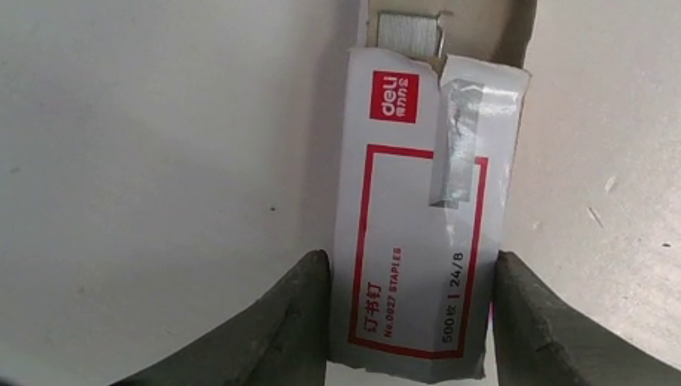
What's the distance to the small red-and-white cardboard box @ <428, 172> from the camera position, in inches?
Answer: 5.1
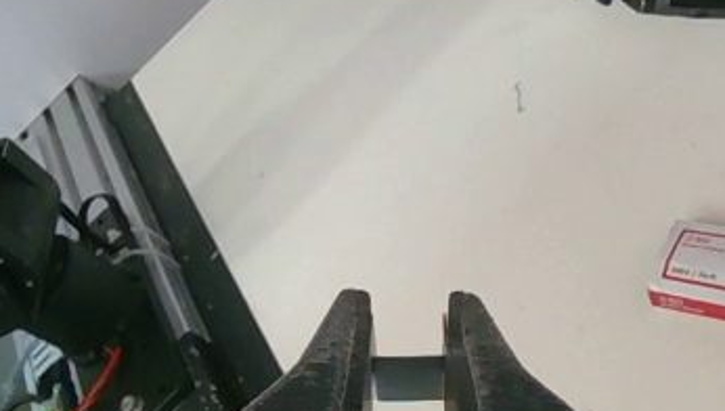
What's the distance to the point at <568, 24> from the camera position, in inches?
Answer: 19.8
